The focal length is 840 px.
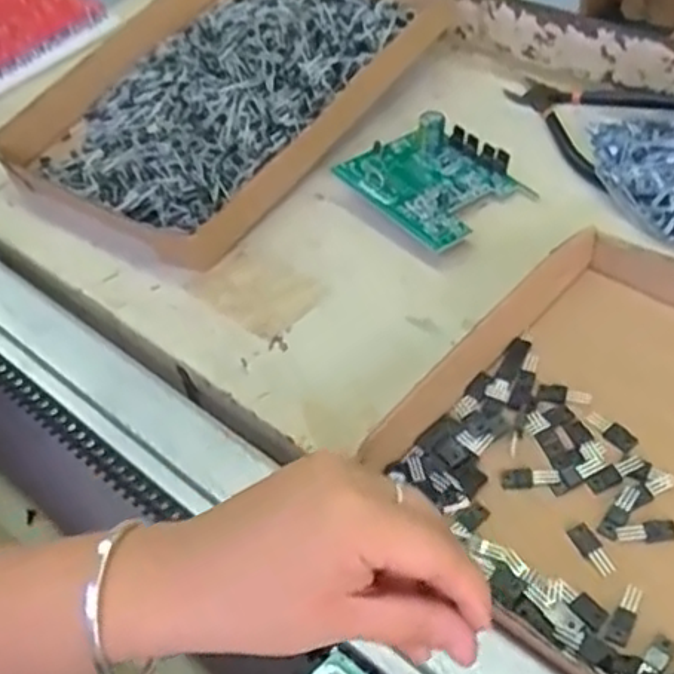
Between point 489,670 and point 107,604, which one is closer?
point 107,604

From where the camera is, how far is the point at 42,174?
0.707m

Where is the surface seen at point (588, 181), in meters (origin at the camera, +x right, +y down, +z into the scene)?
(0.176, -0.107, 0.590)

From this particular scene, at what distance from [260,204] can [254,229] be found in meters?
0.018

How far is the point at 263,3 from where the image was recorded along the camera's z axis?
29.22 inches

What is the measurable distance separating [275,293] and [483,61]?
32.4 centimetres

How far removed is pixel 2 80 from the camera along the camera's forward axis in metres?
0.839

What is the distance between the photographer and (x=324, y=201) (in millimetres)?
627

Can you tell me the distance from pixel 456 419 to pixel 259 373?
132 mm

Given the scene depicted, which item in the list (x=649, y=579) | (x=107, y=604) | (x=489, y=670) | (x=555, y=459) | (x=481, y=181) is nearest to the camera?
(x=107, y=604)

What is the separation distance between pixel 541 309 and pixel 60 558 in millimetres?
305

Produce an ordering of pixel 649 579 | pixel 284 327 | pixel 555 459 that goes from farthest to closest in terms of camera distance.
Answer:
pixel 284 327
pixel 555 459
pixel 649 579

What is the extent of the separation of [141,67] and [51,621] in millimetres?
558

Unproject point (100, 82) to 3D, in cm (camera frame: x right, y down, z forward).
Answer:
(-20.1, -21.5, 74.6)

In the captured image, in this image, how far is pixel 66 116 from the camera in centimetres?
74.2

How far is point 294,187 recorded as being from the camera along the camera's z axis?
0.631 m

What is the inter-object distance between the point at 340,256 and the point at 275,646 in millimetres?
335

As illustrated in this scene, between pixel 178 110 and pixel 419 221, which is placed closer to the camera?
pixel 419 221

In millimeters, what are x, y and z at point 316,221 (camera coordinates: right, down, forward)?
(-14, -81, 609)

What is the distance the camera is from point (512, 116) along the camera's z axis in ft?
2.149

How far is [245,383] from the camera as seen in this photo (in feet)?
1.666

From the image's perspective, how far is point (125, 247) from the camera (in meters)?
0.608
